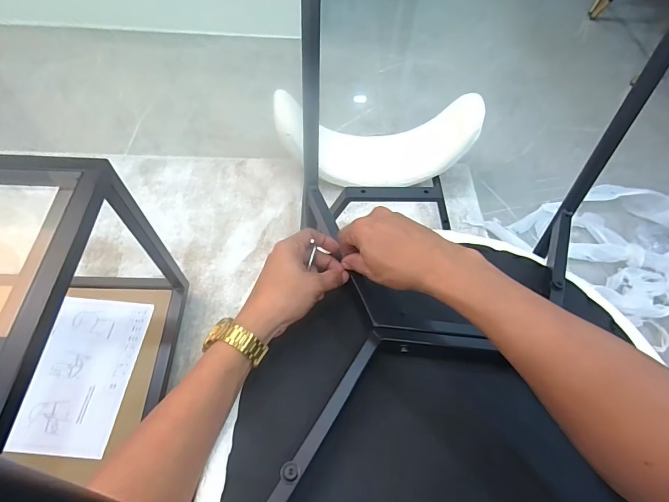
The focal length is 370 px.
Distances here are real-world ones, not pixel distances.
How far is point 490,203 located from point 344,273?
819mm

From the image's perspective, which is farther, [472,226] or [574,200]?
[472,226]

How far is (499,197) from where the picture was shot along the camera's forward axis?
43.94 inches

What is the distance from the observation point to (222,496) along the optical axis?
0.307 meters

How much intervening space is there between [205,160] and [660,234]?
131.2 cm

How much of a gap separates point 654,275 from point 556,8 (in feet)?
5.341

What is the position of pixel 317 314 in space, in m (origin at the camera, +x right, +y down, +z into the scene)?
(-0.021, 0.076, 0.434)

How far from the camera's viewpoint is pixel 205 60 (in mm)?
1350

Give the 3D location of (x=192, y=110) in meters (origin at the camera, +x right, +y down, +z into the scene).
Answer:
(-0.477, -0.471, 1.233)

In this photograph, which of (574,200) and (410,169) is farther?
(410,169)

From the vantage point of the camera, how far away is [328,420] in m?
0.326

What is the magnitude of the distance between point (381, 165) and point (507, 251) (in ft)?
2.021

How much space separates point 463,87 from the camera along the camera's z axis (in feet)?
4.851

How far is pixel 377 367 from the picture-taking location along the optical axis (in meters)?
0.390

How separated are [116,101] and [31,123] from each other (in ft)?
0.944

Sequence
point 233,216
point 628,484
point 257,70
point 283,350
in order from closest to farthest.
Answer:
point 628,484
point 283,350
point 233,216
point 257,70

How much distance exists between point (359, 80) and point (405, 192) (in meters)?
0.850

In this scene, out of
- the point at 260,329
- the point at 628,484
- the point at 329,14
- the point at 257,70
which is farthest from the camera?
the point at 329,14

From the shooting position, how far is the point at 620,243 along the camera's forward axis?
1002 millimetres

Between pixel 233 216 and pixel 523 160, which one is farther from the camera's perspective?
pixel 523 160

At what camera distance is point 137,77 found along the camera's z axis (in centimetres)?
128.1

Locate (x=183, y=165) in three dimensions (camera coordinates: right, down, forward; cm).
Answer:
(-45.0, -25.4, 109.2)

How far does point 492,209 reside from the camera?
108.2cm
